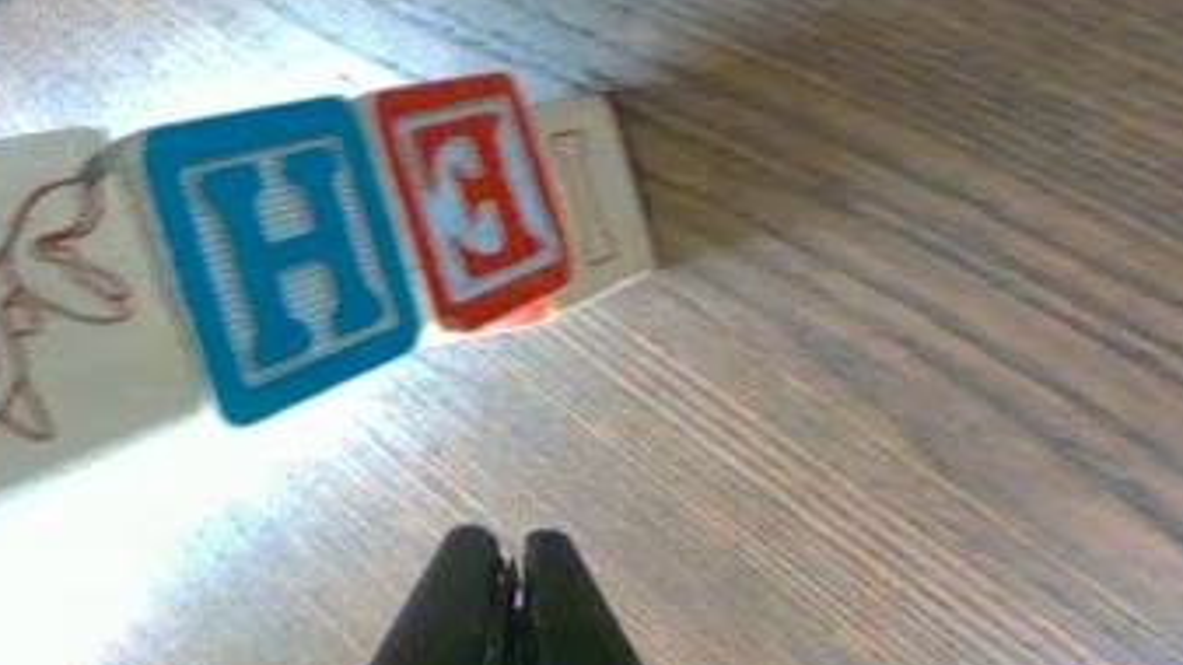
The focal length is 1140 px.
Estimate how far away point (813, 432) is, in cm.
16.8
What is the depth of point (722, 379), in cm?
17.5
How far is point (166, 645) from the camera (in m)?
0.272
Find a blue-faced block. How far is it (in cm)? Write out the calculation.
Position in the image: (257, 173)
Opposite edges: (239, 113), (329, 385)
Size in pixels = √((329 - 239)² + (385 - 113)²) = 287 px
Actual size ≈ 3.2 cm
Depth = focal length × actual size / size in pixels = 1140 × 3.2 / 287 = 12.7 cm
